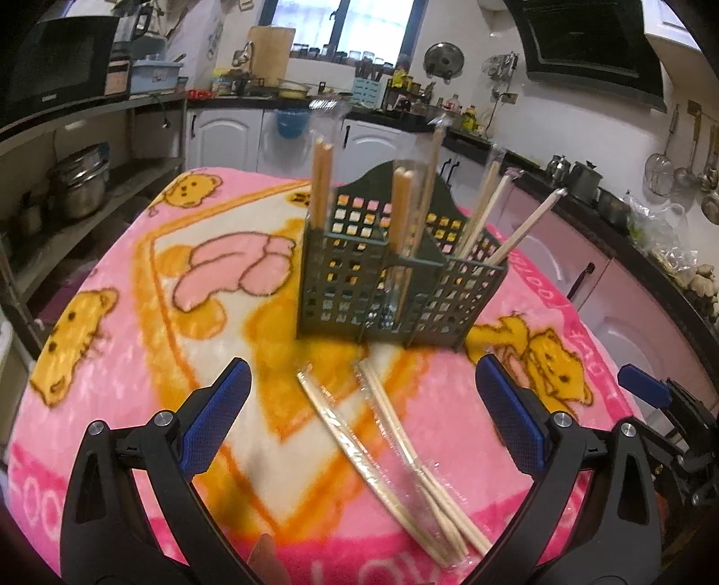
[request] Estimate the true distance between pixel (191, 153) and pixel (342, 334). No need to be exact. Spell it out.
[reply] one hundred forty-seven centimetres
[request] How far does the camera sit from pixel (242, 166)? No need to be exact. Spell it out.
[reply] one hundred twenty-eight centimetres
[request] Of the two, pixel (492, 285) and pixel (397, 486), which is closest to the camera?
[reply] pixel (397, 486)
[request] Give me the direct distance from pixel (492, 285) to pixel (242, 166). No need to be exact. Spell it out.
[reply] one hundred forty-three centimetres
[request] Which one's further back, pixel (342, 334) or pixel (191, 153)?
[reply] pixel (191, 153)
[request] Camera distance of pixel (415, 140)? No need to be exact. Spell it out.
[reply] one hundred thirty-three centimetres
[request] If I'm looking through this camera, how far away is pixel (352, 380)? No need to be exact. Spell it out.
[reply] twenty-three centimetres
